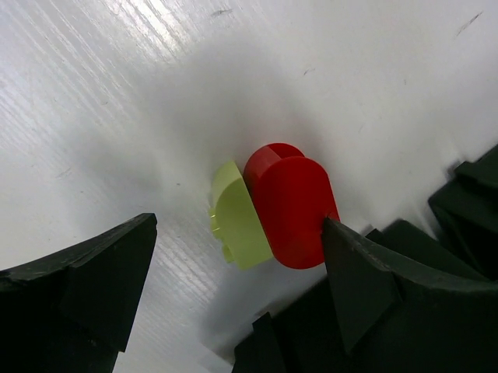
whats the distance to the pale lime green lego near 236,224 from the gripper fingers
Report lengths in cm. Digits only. 0.5
